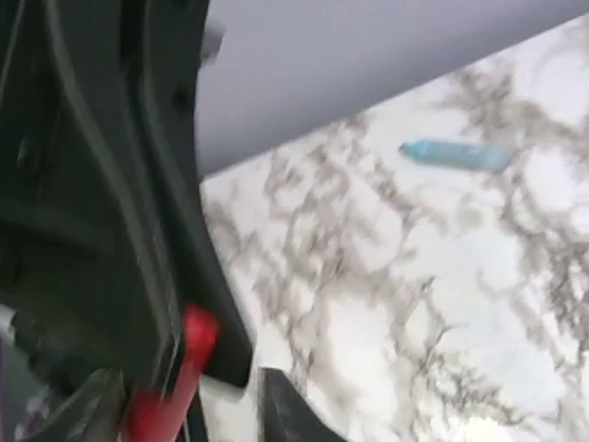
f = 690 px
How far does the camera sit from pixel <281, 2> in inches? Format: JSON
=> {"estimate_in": 28.0}
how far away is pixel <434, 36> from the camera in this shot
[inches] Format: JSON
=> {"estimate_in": 30.8}
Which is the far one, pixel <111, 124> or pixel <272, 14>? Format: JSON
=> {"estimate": "pixel <272, 14>"}
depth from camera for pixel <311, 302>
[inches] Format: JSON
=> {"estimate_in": 24.4}
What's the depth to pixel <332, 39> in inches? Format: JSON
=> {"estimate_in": 29.6}
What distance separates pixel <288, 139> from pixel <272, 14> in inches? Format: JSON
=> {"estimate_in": 6.0}
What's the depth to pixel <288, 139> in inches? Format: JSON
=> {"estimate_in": 32.3}
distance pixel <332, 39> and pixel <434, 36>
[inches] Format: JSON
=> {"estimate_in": 4.5}
